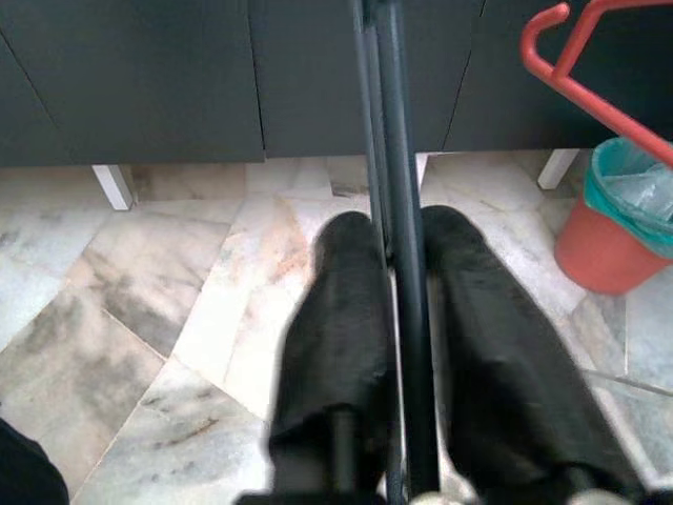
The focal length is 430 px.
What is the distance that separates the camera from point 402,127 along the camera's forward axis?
3.29 inches

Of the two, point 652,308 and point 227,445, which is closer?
point 227,445

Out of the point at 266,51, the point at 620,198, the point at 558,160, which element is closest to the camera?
the point at 266,51

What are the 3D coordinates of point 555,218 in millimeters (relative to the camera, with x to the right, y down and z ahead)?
(570, -72, 1092)

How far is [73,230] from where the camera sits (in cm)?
103.1

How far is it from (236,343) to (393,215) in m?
0.822

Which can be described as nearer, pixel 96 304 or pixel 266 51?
pixel 266 51

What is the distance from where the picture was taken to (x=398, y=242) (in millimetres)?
80

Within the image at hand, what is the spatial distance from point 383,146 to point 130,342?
2.961ft

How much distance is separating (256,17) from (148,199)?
650mm

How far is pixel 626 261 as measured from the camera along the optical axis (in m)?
0.791

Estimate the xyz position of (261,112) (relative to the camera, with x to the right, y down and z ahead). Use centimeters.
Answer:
(-13.1, -23.5, 74.2)

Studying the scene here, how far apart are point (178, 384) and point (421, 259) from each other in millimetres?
823

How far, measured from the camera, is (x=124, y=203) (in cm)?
101.4

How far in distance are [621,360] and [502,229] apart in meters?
0.381

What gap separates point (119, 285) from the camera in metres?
0.934

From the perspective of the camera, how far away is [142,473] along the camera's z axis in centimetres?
70.4

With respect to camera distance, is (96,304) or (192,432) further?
(96,304)

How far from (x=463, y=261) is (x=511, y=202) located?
1150mm

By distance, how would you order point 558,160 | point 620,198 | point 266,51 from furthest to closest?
1. point 558,160
2. point 620,198
3. point 266,51

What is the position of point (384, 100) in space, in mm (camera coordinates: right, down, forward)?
(10, -29, 85)

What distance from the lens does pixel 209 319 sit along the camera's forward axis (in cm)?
88.1

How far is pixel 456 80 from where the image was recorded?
72.0 cm
